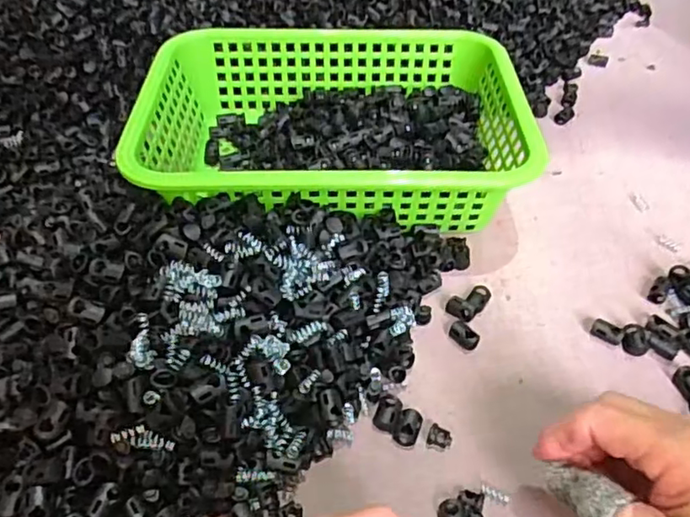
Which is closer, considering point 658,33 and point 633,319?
point 633,319

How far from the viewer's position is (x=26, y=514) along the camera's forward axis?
28.8cm

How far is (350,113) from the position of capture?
1.647 feet

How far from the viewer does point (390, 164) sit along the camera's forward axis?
0.46m

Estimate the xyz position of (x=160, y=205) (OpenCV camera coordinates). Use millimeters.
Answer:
(-128, -36, 410)

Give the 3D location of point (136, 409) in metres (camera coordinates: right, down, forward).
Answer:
(-0.108, 0.078, 0.306)

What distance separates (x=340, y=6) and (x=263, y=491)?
1.596ft

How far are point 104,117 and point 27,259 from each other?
0.700 ft

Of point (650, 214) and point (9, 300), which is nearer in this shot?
point (9, 300)

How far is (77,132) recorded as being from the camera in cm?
54.1

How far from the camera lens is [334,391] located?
34.1cm

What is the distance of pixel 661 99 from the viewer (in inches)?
24.71

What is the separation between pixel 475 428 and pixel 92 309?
0.23 metres

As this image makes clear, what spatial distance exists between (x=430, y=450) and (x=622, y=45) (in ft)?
1.95

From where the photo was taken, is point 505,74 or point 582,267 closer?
point 582,267

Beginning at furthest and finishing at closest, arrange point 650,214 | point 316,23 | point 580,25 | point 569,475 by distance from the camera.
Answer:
point 580,25 > point 316,23 > point 650,214 > point 569,475

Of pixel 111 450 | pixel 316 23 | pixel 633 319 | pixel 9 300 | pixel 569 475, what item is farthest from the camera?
pixel 316 23

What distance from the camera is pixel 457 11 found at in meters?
0.62

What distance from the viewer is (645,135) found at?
22.57 inches

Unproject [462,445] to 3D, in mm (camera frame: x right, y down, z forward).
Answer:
(69, 109, 342)

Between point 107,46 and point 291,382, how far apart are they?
0.42 m

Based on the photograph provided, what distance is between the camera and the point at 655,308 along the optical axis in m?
0.42

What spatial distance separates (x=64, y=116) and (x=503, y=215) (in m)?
0.41
